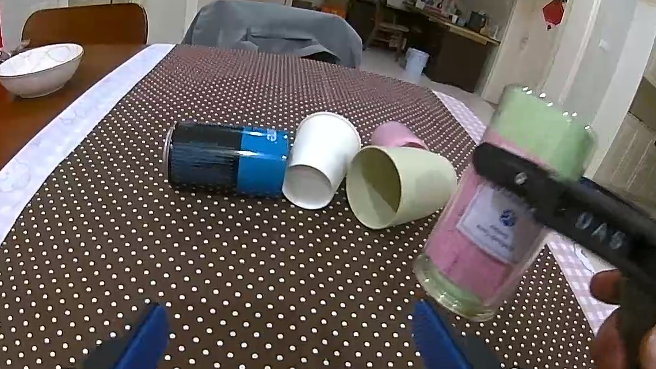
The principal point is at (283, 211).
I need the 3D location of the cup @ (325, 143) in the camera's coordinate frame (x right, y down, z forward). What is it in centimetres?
3.6, -6.6, 33.5
